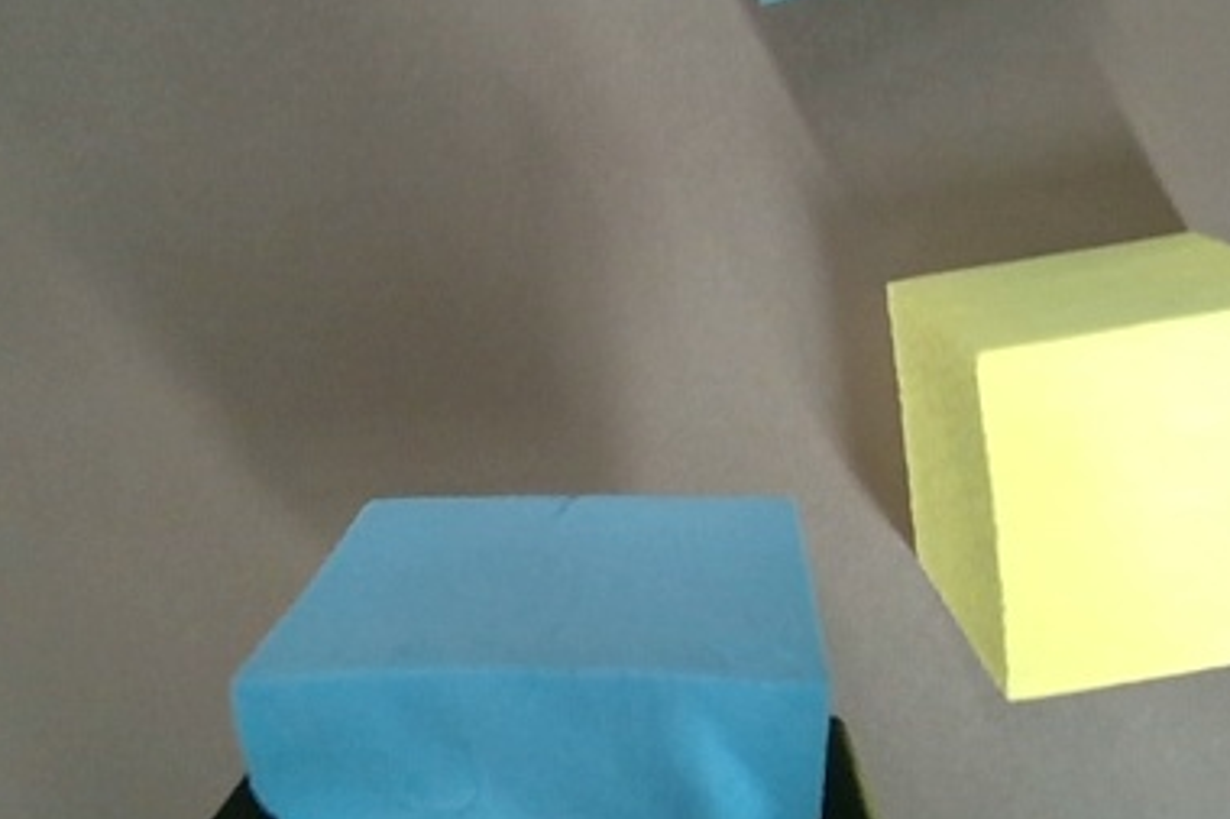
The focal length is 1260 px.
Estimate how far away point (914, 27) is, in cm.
23.7
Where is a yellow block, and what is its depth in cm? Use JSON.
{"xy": [1137, 422], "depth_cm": 19.3}
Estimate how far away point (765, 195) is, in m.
0.243
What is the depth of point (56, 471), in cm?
25.1
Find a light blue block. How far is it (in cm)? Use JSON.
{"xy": [535, 720], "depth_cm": 12.6}
